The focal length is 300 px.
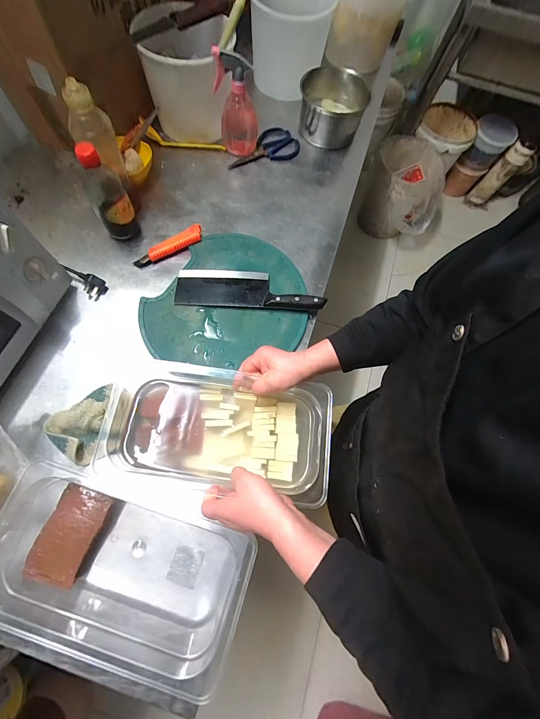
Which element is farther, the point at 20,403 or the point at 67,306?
the point at 67,306

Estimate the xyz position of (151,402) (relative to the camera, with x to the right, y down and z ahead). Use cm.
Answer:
(-19.3, 7.0, 48.6)

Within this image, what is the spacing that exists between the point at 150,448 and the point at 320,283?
17.80 inches

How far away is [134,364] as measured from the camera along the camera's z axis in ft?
1.76

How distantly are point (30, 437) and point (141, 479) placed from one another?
23.3cm

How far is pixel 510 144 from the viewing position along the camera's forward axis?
56.80 inches

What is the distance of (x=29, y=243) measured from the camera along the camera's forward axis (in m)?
0.46

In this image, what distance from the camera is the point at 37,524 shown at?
442 millimetres

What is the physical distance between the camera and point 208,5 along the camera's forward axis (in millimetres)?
663

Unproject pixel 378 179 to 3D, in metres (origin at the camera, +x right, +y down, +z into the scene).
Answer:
(0.511, -0.853, 1.421)

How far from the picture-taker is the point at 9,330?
1.581 ft

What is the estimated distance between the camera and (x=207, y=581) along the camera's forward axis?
1.468 feet

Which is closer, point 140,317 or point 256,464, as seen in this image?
point 256,464

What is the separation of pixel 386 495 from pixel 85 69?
35.18 inches

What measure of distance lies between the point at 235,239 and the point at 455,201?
71.18 inches

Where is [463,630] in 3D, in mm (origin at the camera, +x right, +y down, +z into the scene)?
(110, 155, 176)

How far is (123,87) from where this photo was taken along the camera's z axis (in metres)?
0.63

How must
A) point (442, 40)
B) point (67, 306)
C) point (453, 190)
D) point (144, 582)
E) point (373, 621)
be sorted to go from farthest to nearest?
point (453, 190)
point (442, 40)
point (67, 306)
point (144, 582)
point (373, 621)

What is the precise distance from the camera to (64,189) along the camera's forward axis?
666 mm

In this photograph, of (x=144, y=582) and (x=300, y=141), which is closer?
(x=144, y=582)

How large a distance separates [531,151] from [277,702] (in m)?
2.56

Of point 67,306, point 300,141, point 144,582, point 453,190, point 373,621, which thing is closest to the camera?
point 373,621

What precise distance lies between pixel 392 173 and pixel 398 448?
1.58 m
